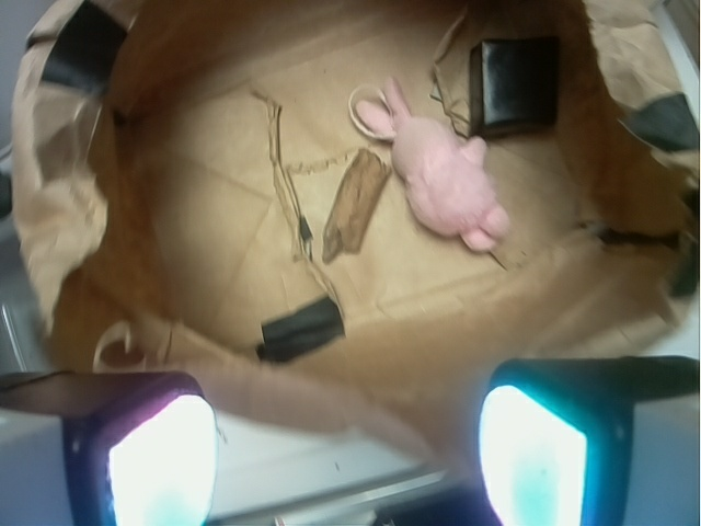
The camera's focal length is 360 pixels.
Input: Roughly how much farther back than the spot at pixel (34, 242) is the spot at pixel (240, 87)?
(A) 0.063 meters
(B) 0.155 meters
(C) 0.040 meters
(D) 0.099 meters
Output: (D) 0.099 meters
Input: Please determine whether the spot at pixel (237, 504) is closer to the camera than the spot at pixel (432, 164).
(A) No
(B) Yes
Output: (A) No
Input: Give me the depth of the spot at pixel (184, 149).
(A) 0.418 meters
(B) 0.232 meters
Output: (B) 0.232 meters
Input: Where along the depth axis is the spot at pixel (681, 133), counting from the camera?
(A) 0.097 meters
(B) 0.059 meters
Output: (A) 0.097 meters
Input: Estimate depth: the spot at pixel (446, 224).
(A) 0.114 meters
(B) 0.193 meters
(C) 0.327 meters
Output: (B) 0.193 meters
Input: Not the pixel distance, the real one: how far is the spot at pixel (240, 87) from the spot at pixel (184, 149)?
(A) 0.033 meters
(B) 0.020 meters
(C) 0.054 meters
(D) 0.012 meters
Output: (C) 0.054 meters
